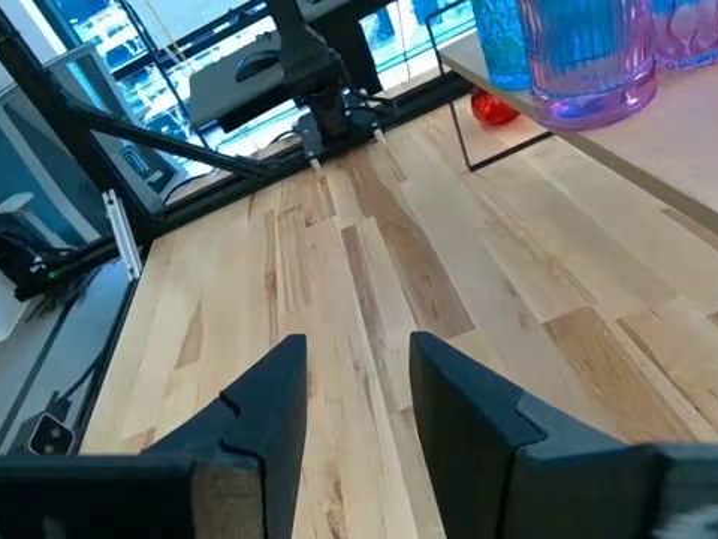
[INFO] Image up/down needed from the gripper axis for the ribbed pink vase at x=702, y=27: Up.
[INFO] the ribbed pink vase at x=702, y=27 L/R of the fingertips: Right.
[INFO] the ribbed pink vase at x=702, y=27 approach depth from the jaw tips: 19.1cm.
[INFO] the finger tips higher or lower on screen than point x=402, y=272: Lower.
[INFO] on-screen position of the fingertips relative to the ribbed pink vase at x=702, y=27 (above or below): Below.
